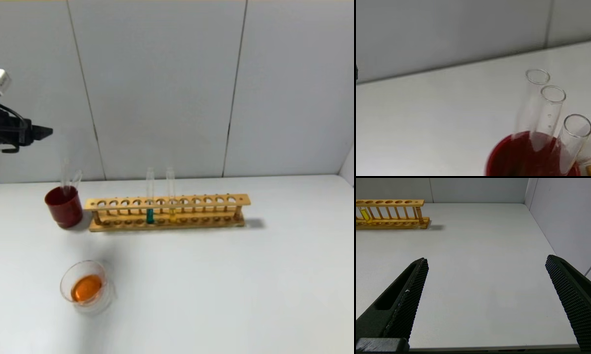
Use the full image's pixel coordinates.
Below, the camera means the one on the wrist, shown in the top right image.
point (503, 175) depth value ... 33.5 cm
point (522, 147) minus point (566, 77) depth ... -10.0 cm
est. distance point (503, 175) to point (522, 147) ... 3.6 cm
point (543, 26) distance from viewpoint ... 40.1 cm
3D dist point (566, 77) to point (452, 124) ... 15.7 cm
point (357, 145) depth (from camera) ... 42.2 cm
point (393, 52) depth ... 40.3 cm
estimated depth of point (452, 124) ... 41.8 cm
